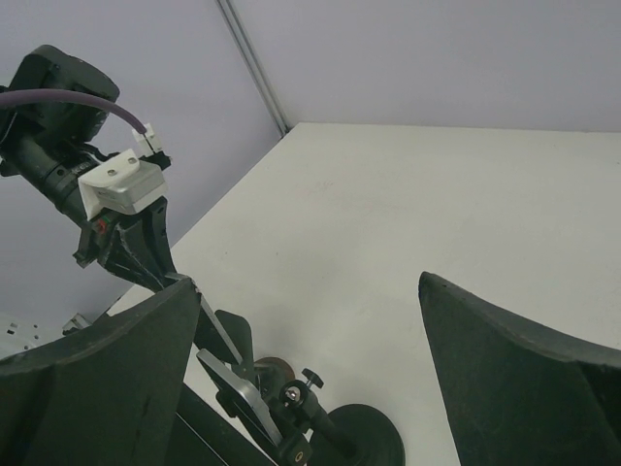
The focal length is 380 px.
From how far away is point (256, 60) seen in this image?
103.3 cm

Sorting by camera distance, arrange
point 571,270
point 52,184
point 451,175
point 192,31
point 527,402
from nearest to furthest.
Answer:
1. point 527,402
2. point 52,184
3. point 571,270
4. point 451,175
5. point 192,31

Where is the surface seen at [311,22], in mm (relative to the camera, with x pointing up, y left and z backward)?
(473, -1, -827)

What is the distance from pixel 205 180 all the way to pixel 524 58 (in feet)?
2.509

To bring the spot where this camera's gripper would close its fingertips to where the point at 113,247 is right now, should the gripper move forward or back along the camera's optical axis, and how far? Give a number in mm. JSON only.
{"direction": "forward", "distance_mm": 208}

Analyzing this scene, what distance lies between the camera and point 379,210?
27.67 inches

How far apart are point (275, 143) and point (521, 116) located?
70.0 centimetres

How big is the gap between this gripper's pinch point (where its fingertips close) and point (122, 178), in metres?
0.206

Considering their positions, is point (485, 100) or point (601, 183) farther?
point (485, 100)

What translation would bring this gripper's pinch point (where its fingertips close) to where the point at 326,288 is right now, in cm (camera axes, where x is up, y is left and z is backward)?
(-6.5, -2.6, -46.8)

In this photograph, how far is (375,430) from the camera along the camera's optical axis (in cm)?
42.7

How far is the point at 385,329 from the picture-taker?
20.68 inches

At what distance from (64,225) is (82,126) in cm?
53.4

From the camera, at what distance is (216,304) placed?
27.12 inches

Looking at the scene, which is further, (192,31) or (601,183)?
(192,31)

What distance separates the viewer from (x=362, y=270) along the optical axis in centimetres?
61.7

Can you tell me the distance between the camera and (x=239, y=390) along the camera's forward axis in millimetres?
249

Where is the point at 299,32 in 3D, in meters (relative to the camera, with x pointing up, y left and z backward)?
(0.475, 0.028, -0.869)

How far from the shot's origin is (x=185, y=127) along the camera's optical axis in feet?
3.115

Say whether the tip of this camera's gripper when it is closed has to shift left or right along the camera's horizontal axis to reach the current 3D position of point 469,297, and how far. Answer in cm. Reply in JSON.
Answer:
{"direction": "right", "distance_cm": 4.8}

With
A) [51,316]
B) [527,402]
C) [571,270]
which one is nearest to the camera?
[527,402]

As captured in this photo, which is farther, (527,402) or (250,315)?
(250,315)

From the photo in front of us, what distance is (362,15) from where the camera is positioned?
29.01 inches

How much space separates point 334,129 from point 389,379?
27.29 inches

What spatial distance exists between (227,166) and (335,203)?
430 millimetres

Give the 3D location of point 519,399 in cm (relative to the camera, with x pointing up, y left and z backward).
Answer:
(-3.3, -4.3, -7.8)
